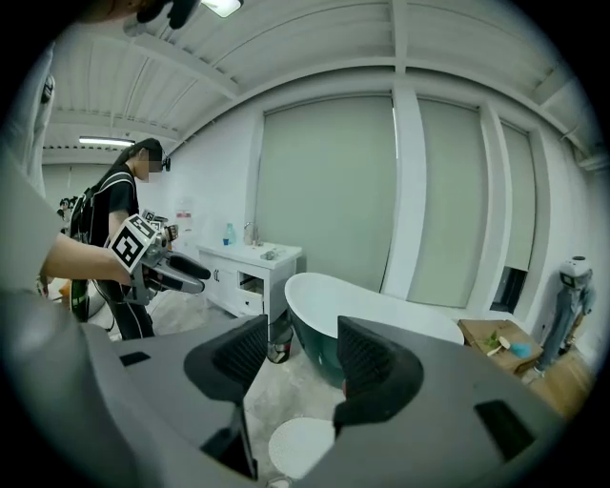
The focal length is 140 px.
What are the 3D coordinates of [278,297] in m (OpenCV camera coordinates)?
(-0.201, 0.450, 1.154)

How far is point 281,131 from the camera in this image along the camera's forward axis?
1.446 meters

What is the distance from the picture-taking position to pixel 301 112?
4.338 feet

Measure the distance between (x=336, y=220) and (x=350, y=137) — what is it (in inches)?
33.27

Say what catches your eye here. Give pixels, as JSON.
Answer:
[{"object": "mat", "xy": [300, 446]}]

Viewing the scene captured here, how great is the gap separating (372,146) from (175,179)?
355.4cm

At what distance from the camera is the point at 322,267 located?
1.470m

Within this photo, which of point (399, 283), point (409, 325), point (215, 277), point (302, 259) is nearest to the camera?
point (409, 325)

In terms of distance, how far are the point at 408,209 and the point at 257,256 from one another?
1237 millimetres

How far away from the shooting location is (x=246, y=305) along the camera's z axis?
1.088m

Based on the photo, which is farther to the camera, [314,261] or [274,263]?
[314,261]

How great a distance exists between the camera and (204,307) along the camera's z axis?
144.6 cm

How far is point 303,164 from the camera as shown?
1.405 meters

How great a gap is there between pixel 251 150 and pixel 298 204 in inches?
35.11

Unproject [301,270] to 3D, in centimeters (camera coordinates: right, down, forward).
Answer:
(-1.4, 28.8, 156.8)

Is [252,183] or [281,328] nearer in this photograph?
[281,328]

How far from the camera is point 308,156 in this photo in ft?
4.509

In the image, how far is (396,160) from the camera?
104.1 centimetres
